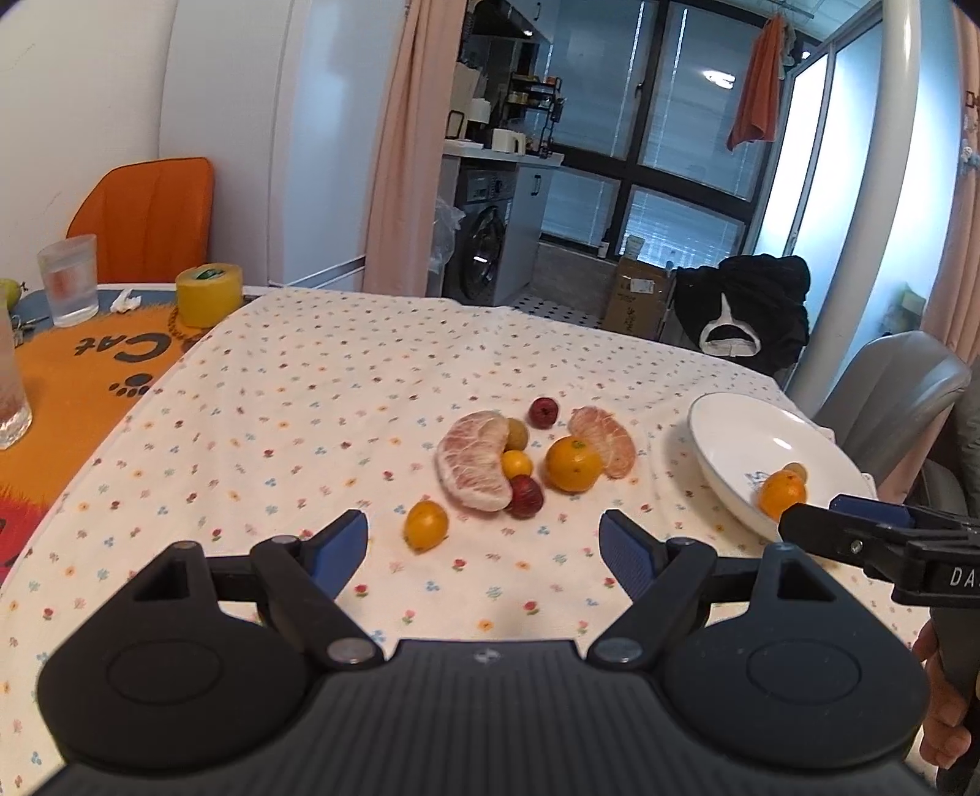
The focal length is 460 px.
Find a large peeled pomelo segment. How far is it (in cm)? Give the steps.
Location: (467, 454)
Endpoints: (436, 463), (500, 460)
Span in pixels = √((500 − 436)² + (463 − 460)²) = 64 px
Real span ≈ 4.0 cm
Distance = focal length × real span / span in pixels = 460 × 4.0 / 64 = 28.8 cm
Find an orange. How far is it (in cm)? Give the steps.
Location: (573, 465)
Endpoints: (548, 451), (596, 479)
Span in pixels = √((596 − 548)² + (479 − 451)²) = 56 px
Real span ≈ 3.8 cm
Distance = focal length × real span / span in pixels = 460 × 3.8 / 56 = 31.2 cm
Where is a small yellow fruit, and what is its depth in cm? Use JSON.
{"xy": [515, 463], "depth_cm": 29.3}
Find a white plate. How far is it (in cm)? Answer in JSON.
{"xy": [743, 438], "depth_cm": 38.5}
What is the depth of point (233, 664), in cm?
5.1
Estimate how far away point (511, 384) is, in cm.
41.8
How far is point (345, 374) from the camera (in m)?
0.383
